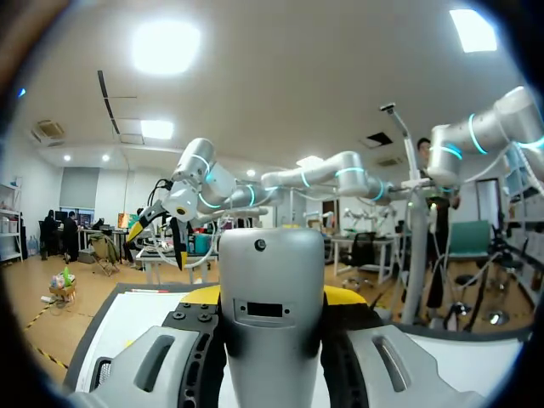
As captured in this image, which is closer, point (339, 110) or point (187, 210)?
point (187, 210)

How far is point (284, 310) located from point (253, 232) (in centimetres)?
3.7

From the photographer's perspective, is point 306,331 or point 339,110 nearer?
point 306,331

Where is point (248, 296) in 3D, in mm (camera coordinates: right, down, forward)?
(-12, 37, 71)

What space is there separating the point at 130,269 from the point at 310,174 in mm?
3998

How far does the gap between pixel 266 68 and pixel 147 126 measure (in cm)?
219.8

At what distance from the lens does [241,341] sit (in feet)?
0.223

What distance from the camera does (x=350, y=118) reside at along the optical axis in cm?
233.6

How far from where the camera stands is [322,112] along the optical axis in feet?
7.497

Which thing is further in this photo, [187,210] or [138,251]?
[138,251]

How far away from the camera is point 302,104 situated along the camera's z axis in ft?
6.999

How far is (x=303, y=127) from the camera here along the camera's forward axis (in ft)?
9.070

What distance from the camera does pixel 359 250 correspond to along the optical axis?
2.513 meters

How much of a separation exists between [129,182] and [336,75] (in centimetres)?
503.0

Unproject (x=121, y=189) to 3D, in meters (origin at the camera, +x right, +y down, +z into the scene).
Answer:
(-4.052, -0.560, 3.408)

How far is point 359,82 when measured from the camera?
1.516m

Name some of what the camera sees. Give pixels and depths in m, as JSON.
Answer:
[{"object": "probe", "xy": [273, 307], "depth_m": 0.070}]

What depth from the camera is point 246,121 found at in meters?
2.616
